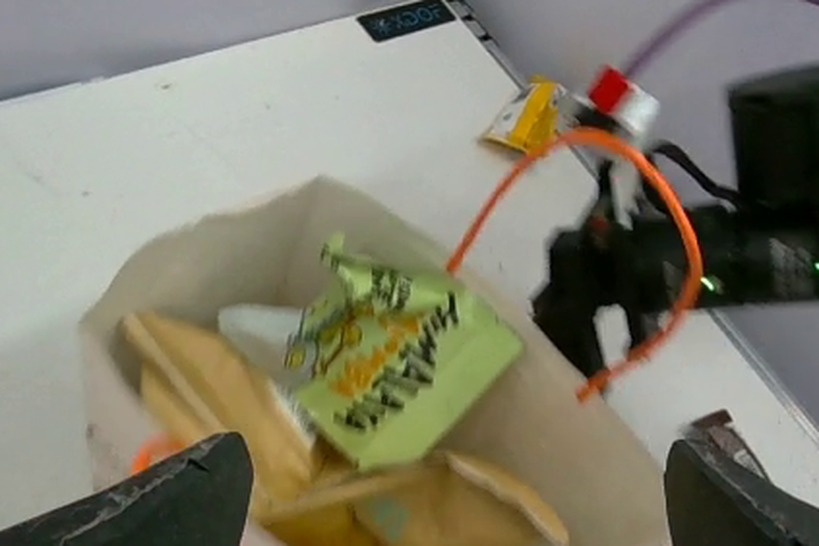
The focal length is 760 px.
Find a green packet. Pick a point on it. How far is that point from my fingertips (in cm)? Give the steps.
Where the fingertips would meet: at (454, 455), depth ≈ 14.9 cm
Green packet: at (399, 351), depth ≈ 32.1 cm
Forward = object depth − fingertip depth = 32.1 − 14.9 = 17.2 cm
Right of the fingertips ≈ -2.9 cm
Down from the fingertips ≈ -2.4 cm
Straight-line distance = √(forward² + right² + down²) = √(17.2² + (-2.9)² + (-2.4)²) = 17.6 cm
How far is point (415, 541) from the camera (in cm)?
31.5
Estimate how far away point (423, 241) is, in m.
0.32
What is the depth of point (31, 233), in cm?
52.2
